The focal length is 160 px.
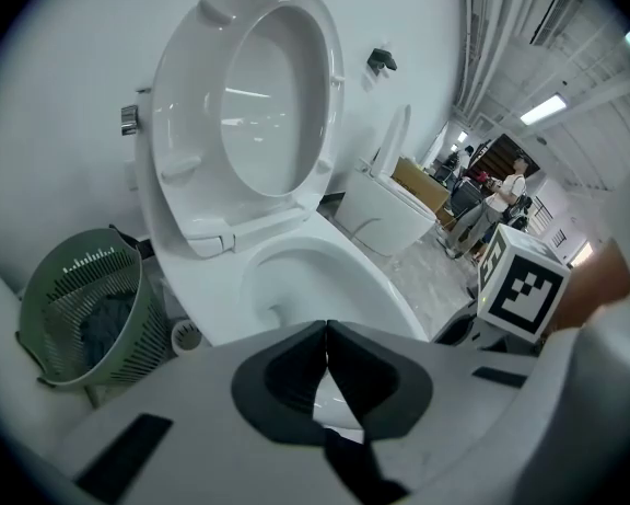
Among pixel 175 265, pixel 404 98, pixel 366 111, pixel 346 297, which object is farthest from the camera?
pixel 404 98

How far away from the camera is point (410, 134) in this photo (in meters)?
1.624

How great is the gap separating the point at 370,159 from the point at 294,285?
1450mm

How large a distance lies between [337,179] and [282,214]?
3.574 ft

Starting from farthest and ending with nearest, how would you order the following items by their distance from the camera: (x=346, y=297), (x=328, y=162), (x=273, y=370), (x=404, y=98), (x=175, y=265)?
(x=404, y=98) → (x=346, y=297) → (x=328, y=162) → (x=175, y=265) → (x=273, y=370)

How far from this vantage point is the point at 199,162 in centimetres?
15.5

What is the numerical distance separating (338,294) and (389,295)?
0.479ft

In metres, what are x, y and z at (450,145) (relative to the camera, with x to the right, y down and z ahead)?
(3.575, -2.809, 3.056)

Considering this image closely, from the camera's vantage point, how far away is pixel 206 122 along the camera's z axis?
133 mm

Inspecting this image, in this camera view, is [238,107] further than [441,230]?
No

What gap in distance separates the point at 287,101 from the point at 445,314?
153.8 centimetres

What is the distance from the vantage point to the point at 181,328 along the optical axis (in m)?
0.393

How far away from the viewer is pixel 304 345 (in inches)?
3.28

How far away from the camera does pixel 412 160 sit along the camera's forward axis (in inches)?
53.61

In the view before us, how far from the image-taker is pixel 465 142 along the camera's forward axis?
110.18 inches

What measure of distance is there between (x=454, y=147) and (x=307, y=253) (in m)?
5.261

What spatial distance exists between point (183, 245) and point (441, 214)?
4.141 m

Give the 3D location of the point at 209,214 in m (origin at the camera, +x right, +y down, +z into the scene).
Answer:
(-0.155, -0.054, 0.215)

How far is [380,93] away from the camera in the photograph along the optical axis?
0.786 metres

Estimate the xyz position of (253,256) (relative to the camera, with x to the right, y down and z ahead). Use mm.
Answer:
(-110, 8, 284)

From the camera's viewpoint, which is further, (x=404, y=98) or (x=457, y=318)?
(x=404, y=98)

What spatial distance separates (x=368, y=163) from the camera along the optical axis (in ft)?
3.097

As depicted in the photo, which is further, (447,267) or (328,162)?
(447,267)
